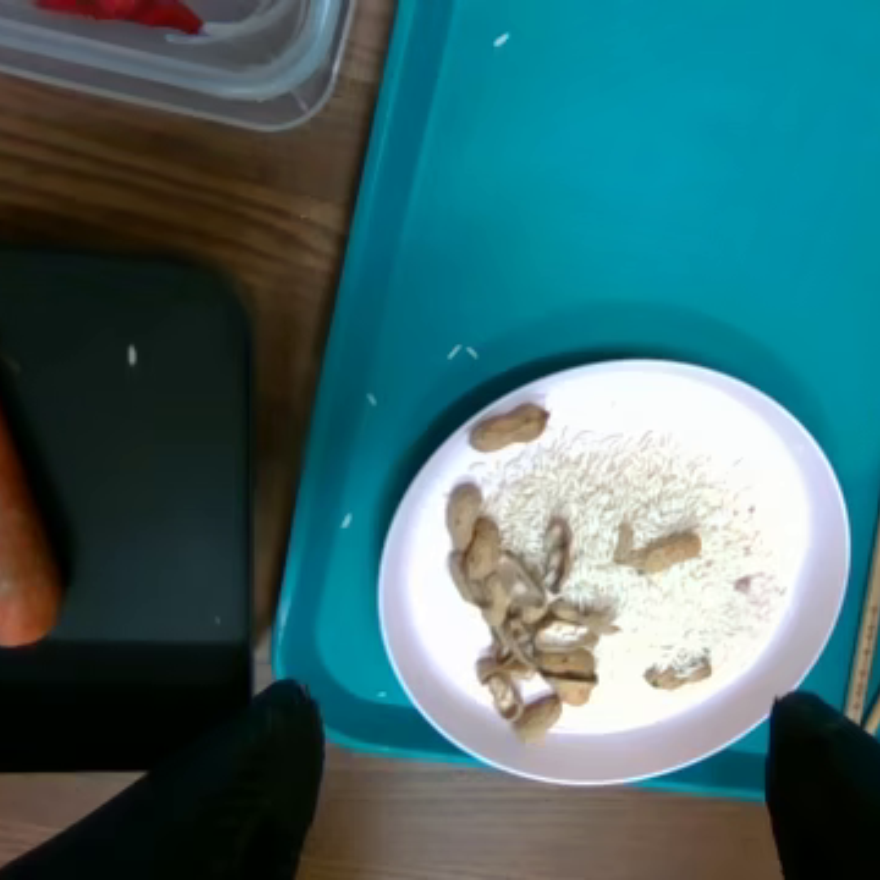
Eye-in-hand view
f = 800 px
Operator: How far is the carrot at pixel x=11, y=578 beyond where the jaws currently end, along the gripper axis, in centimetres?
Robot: 14.6 centimetres
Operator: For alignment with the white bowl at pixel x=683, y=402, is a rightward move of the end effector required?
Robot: yep
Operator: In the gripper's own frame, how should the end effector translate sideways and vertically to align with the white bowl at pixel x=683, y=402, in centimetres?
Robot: right by 5.2 centimetres and down by 4.8 centimetres
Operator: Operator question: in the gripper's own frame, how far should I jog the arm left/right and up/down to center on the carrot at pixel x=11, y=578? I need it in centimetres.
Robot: left by 18.0 centimetres and down by 8.5 centimetres
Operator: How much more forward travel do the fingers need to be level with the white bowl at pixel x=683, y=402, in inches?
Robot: 8.2 inches
